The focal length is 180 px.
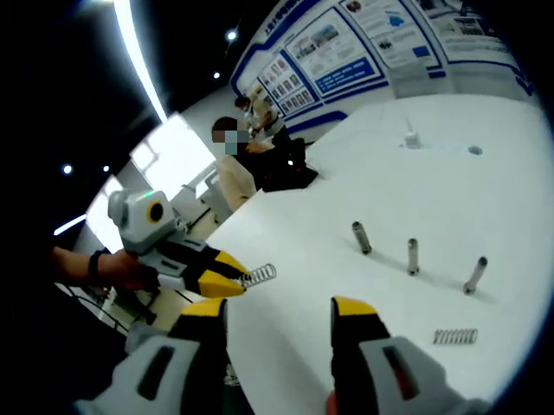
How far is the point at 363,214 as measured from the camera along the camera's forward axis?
30.0 centimetres

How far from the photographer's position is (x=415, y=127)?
394mm

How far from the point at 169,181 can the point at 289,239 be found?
4305mm

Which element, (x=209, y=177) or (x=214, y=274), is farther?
(x=209, y=177)

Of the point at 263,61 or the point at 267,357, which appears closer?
the point at 267,357

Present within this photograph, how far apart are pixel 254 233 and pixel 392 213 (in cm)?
34.1

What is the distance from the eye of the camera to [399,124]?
0.470 meters

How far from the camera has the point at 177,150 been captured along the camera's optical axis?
3.585 m

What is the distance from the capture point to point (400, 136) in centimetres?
41.1

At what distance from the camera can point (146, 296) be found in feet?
8.092

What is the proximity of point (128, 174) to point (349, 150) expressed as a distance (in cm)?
467.6

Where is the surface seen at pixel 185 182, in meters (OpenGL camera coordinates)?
(-2.240, 0.750, -3.864)

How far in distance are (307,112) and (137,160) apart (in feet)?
12.833

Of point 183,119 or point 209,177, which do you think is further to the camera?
point 183,119

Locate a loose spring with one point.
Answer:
[454,335]

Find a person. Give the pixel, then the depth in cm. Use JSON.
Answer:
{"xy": [229, 178], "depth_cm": 95.8}

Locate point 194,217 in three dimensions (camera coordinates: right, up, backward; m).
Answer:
(-2.117, -0.076, -4.147)

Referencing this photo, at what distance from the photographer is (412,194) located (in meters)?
0.255

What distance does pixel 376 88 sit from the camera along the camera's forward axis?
1560 mm
